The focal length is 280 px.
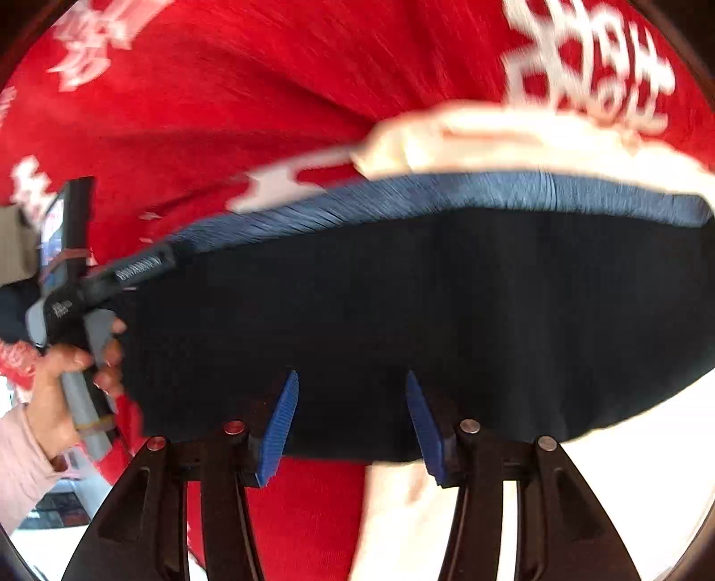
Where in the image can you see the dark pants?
(447,313)

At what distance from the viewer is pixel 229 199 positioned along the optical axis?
10.29 inches

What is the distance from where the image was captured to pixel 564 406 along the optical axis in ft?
0.38

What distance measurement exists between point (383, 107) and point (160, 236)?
327mm

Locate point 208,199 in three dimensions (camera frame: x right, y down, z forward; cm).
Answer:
(-16.2, -11.8, 26.6)

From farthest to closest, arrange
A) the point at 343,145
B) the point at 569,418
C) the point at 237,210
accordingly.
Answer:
the point at 237,210 > the point at 343,145 > the point at 569,418

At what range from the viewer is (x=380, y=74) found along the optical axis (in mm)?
130

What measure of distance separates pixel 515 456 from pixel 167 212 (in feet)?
1.33

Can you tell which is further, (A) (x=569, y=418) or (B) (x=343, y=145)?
(B) (x=343, y=145)

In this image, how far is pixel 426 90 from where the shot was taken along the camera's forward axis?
0.449 ft

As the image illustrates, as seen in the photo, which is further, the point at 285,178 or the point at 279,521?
the point at 285,178

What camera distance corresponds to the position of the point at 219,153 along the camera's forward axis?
0.647 feet

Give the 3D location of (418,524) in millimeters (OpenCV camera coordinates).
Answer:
(41, 137, 126)

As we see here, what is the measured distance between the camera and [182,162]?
8.06 inches

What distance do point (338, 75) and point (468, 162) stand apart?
11.2 cm

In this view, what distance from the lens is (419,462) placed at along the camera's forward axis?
0.14 metres

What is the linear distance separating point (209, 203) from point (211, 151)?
86mm

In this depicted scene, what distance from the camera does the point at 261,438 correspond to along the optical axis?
0.07m
